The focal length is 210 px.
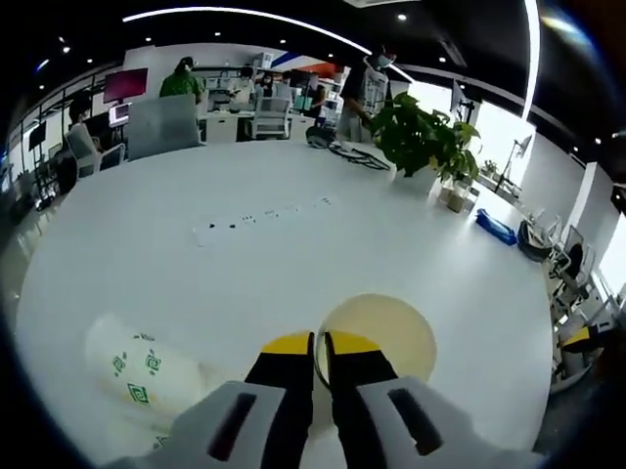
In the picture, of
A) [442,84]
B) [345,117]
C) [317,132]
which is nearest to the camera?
[317,132]

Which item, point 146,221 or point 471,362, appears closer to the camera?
point 471,362

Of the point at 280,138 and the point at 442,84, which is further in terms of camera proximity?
the point at 442,84

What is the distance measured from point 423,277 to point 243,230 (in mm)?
282

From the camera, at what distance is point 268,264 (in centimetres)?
25.3

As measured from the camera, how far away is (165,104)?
77.1cm

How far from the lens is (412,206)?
0.497 metres

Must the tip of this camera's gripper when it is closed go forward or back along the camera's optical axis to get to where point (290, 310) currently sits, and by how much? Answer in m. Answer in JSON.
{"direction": "forward", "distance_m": 0.080}

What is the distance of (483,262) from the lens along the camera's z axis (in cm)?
34.2

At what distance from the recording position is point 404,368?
0.305ft

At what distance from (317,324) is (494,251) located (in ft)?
1.659

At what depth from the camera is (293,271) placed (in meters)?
0.251

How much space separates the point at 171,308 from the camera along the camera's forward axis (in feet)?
0.553

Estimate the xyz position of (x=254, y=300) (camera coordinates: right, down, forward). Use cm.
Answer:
(-6.8, 7.1, 20.5)

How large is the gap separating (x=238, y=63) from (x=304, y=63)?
197.2 cm

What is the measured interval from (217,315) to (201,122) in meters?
2.560

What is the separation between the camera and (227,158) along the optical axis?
0.572m

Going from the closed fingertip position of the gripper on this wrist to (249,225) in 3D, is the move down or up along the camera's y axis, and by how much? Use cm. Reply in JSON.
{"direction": "up", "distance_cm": 6.4}

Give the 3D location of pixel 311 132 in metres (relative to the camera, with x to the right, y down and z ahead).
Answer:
(-0.028, -0.438, 0.819)

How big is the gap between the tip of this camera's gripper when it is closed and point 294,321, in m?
0.082

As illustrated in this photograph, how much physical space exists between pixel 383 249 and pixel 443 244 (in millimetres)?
160

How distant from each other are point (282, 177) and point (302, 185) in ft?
0.206

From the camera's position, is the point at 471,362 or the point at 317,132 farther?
the point at 317,132

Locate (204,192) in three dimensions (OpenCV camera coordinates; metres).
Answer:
(-0.232, -0.083, 0.374)

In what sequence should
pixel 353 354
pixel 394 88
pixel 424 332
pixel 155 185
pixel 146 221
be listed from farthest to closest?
pixel 394 88, pixel 155 185, pixel 146 221, pixel 424 332, pixel 353 354

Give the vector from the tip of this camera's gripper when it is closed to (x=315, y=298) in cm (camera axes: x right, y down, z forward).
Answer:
(0.0, 2.2, 9.8)

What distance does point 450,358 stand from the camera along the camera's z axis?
16.9 cm
